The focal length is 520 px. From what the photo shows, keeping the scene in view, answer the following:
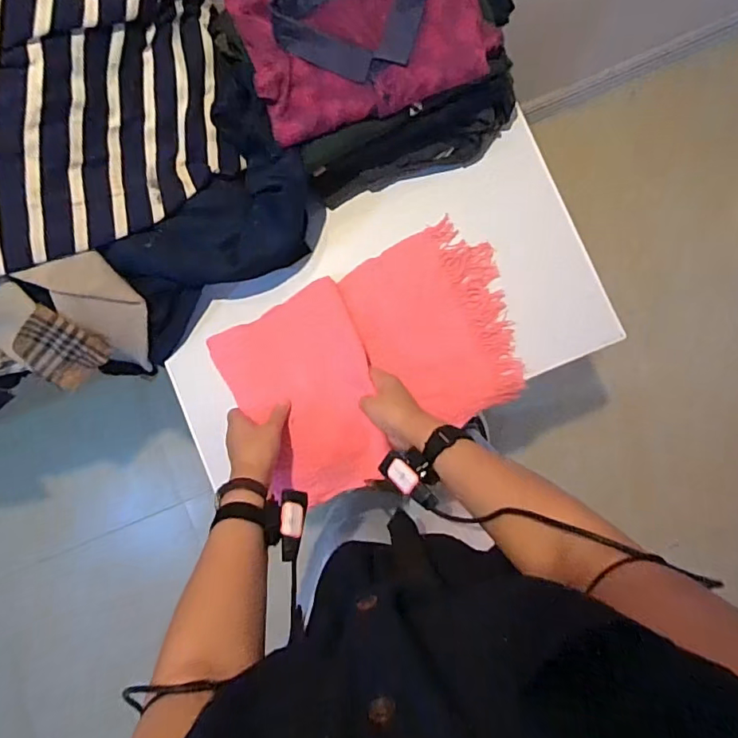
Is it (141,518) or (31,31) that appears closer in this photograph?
(31,31)

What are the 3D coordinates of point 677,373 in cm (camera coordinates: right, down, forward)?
(85.6, 1.2, 143.9)

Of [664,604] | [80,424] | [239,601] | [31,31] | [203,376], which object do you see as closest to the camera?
[664,604]

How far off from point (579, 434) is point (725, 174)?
2.644ft

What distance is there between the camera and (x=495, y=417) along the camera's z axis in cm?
134.9

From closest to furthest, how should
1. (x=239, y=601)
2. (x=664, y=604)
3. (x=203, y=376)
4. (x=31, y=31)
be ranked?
(x=664, y=604), (x=239, y=601), (x=31, y=31), (x=203, y=376)

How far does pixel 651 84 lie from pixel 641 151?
16.5 cm

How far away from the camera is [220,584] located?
469 mm

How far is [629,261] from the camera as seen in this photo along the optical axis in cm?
139.8

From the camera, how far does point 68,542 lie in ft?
4.661

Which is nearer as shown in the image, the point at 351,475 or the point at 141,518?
the point at 351,475

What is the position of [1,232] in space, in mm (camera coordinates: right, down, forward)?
(-403, -150, 570)

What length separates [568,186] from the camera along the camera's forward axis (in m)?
1.428

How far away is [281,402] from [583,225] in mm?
1101

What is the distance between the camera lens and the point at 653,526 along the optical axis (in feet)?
4.262

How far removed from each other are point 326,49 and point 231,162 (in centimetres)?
17.8

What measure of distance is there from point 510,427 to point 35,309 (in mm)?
1077

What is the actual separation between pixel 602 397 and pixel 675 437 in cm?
24.3

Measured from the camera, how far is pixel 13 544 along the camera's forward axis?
1.448m

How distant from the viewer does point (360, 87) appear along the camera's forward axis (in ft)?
1.883

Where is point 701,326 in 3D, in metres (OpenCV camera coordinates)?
(0.930, -0.119, 1.451)

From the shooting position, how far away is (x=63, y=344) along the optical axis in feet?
2.127
